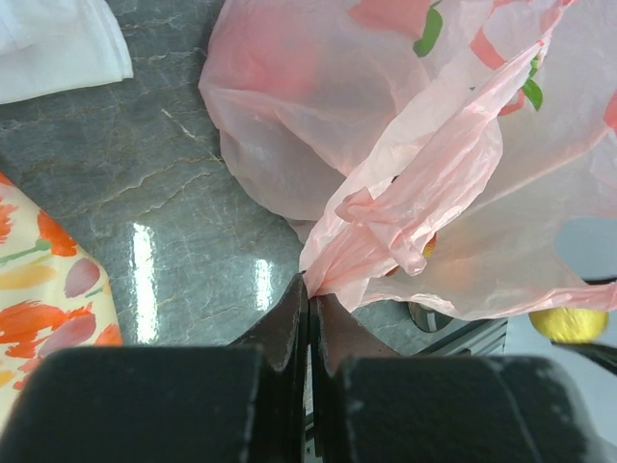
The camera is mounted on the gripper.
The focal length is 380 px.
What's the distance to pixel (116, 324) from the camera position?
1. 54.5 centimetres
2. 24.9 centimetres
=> 2
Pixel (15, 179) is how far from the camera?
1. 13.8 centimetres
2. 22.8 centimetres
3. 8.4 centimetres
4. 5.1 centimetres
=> 2
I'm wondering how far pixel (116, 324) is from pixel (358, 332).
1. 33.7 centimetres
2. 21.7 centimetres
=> 2
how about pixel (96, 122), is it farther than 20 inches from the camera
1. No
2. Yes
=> 1
